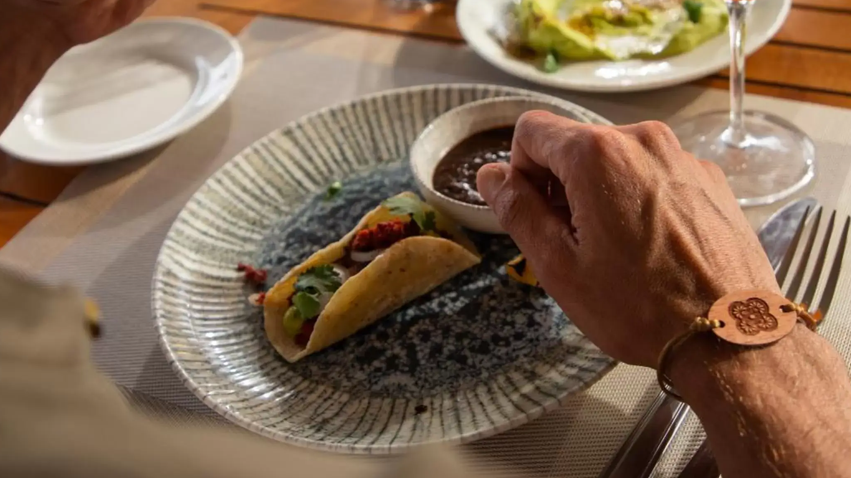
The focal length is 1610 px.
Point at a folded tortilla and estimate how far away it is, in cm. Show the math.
Position in the image: (369, 281)
Edge pixels: (265, 333), (466, 236)
Size in pixels = sqrt((466 - 265)^2 + (333 - 236)^2) = 223 px
Real size ≈ 10.2 cm
Depth = focal length * real size / size in pixels = 1610 * 10.2 / 223 = 73.6 cm
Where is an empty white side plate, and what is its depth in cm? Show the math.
Position in the image: (126, 93)
Edge pixels: (0, 147), (238, 43)
Size in pixels = sqrt((238 - 0)^2 + (147 - 43)^2) = 260 px
Real size ≈ 15.0 cm
Depth = focal length * real size / size in pixels = 1610 * 15.0 / 260 = 92.9 cm
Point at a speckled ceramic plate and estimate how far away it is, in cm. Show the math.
Position in the image: (390, 360)
Edge pixels: (182, 211), (565, 397)
Size in pixels = sqrt((565 - 182)^2 + (397 - 211)^2) = 426 px
Real size ≈ 19.3 cm
Depth = focal length * real size / size in pixels = 1610 * 19.3 / 426 = 72.9 cm
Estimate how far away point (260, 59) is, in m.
0.964
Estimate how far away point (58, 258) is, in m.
0.819
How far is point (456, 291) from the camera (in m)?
0.745
